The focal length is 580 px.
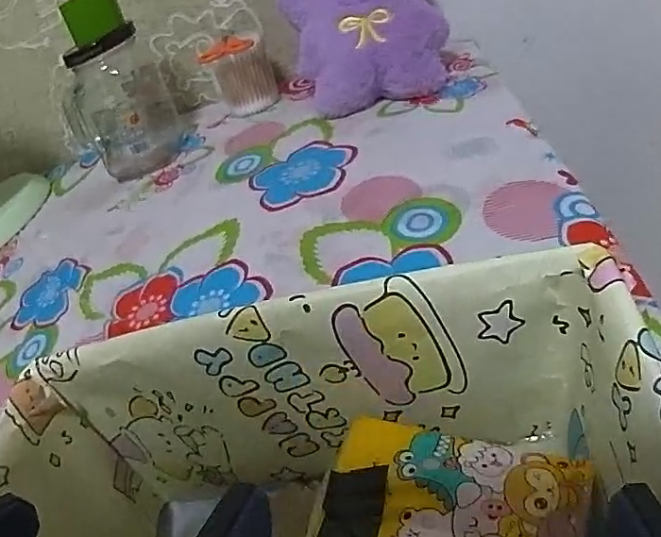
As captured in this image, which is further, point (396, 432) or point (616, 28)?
point (616, 28)

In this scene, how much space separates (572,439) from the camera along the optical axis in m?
0.168

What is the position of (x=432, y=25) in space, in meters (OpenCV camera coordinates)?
(0.081, -0.216, 0.475)

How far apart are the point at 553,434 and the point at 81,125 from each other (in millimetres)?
494

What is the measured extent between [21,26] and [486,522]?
681 millimetres

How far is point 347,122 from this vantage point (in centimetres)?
48.6

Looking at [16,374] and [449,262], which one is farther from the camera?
[16,374]

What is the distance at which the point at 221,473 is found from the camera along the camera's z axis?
7.93 inches

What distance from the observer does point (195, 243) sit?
1.326ft

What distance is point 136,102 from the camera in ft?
1.621

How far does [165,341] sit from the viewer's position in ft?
0.555

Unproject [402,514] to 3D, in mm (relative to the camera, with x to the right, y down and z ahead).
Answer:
(18, 64, 142)

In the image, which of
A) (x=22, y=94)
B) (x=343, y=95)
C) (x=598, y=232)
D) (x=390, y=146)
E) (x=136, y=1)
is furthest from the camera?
(x=22, y=94)

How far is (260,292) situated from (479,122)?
0.217 meters

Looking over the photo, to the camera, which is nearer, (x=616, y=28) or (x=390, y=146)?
(x=390, y=146)

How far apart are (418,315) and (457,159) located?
254 millimetres

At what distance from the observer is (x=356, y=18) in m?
0.464

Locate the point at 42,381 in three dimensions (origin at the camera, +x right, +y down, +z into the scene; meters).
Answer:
(-0.100, 0.035, 0.179)

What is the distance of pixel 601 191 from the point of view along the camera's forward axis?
0.720 meters

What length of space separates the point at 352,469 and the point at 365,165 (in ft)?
0.955

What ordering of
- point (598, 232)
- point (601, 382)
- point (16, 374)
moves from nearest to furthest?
point (601, 382) < point (598, 232) < point (16, 374)

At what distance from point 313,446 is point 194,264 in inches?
8.65

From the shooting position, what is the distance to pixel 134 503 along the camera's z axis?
0.201 m
